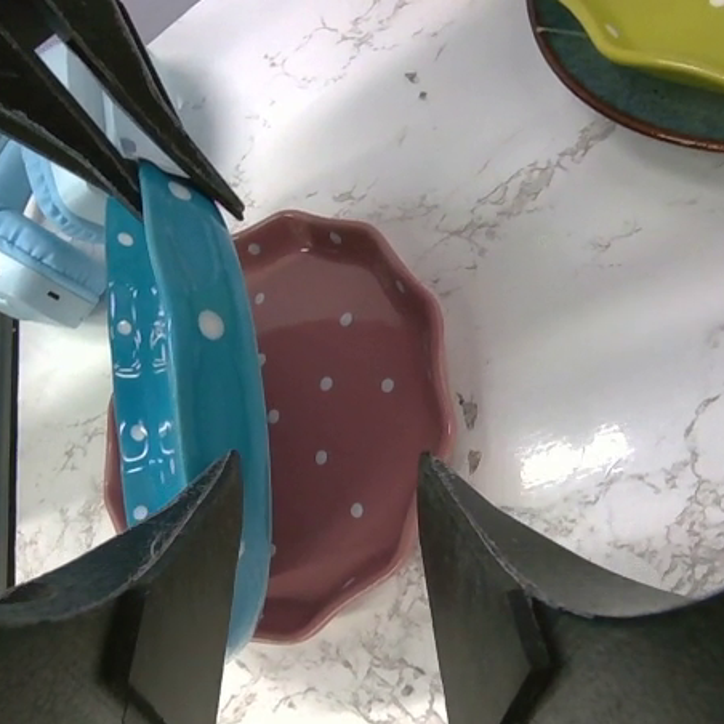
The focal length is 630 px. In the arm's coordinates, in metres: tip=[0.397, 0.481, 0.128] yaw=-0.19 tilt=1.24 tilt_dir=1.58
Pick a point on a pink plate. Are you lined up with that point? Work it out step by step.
Pink plate: at (349, 332)
Where the gripper would land if it went straight down: (478, 517)
Error right in the image ≈ -0.050 m
Error up in the image ≈ 0.084 m
Image right, in the arm's axes = (cos(yaw), sin(yaw)) = (cos(-0.19), sin(-0.19)) = (0.982, -0.189)
Image up, in the arm's axes = (-sin(yaw), cos(yaw)) = (0.189, 0.982)
Move = error right * image right + error up * image up = -0.050 * (0.982, -0.189) + 0.084 * (0.189, 0.982) = (-0.033, 0.092) m
Target = tip + move = (0.397, 0.481) + (-0.033, 0.092) = (0.364, 0.573) m
Distance to move = sqrt((-0.033)^2 + 0.092^2) = 0.098 m
Lined up (within 0.02 m)? 0.098 >= 0.02, so no
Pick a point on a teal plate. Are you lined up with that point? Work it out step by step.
Teal plate: at (678, 112)
Where the gripper would land if it went straight down: (478, 517)
Error right in the image ≈ 0.090 m
Error up in the image ≈ 0.128 m
Image right, in the arm's axes = (cos(yaw), sin(yaw)) = (cos(-0.19), sin(-0.19)) = (0.982, -0.189)
Image up, in the arm's axes = (-sin(yaw), cos(yaw)) = (0.189, 0.982)
Move = error right * image right + error up * image up = 0.090 * (0.982, -0.189) + 0.128 * (0.189, 0.982) = (0.113, 0.109) m
Target = tip + move = (0.397, 0.481) + (0.113, 0.109) = (0.510, 0.590) m
Distance to move = sqrt(0.113^2 + 0.109^2) = 0.157 m
Lined up (within 0.02 m)? 0.157 >= 0.02, so no
